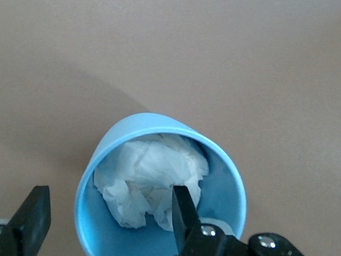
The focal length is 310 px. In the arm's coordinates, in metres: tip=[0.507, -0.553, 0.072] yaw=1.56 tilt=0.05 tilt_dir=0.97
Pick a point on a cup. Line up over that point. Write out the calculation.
Cup: at (143, 249)
Where the gripper would land: (110, 190)
Offset right in the image ≈ 0.017 m
Offset up in the image ≈ -0.033 m
Image right, in the arm's axes = (cos(yaw), sin(yaw)) = (cos(1.56), sin(1.56)) = (0.011, 1.000)
Image up, in the arm's axes = (-sin(yaw), cos(yaw)) = (-1.000, 0.011)
Move = offset right * image right + offset up * image up = 0.017 * (0.011, 1.000) + (-0.033) * (-1.000, 0.011) = (0.033, 0.017) m
Goal = tip + move = (0.507, -0.553) + (0.033, 0.017) = (0.540, -0.536) m
Distance to move = sqrt(0.033^2 + 0.017^2) = 0.037 m
Already lined up (within 0.02 m)? 0.037 >= 0.02, so no
